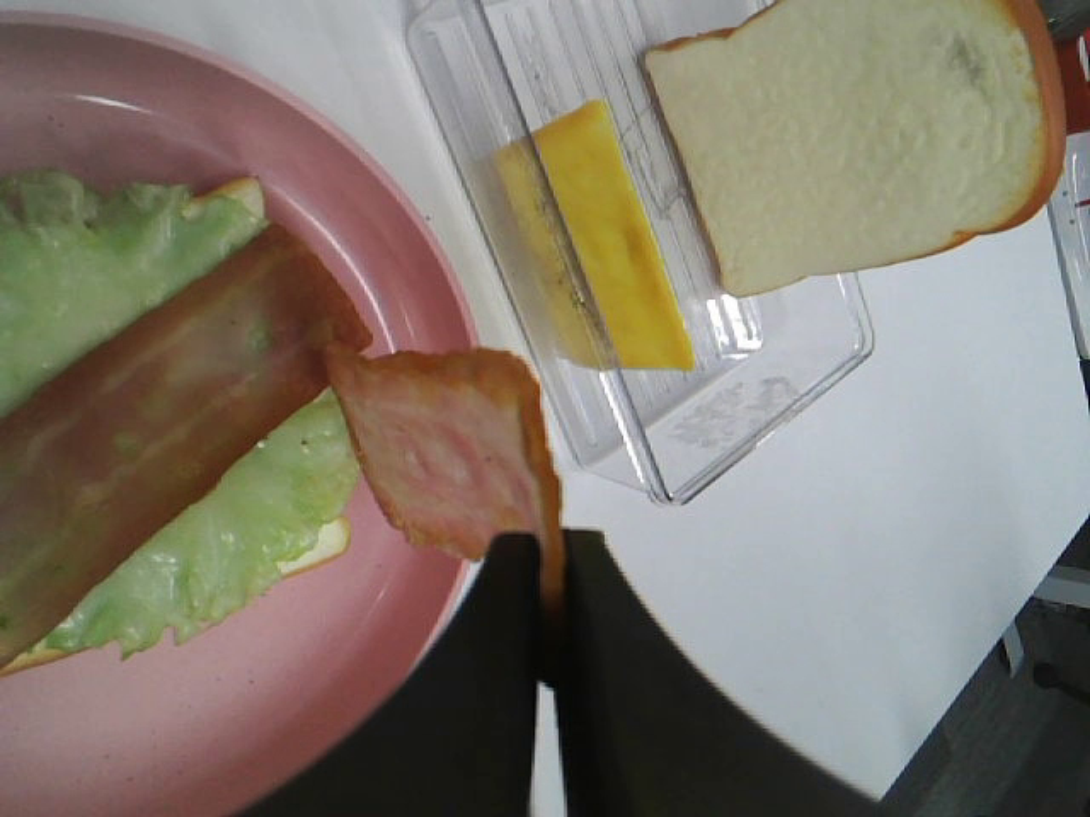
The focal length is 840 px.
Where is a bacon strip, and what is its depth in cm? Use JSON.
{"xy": [130, 434], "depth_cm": 20.3}
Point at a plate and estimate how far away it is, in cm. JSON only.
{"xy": [195, 727], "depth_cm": 23.3}
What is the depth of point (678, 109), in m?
0.33
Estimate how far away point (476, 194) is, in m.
0.29
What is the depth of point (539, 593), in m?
0.10
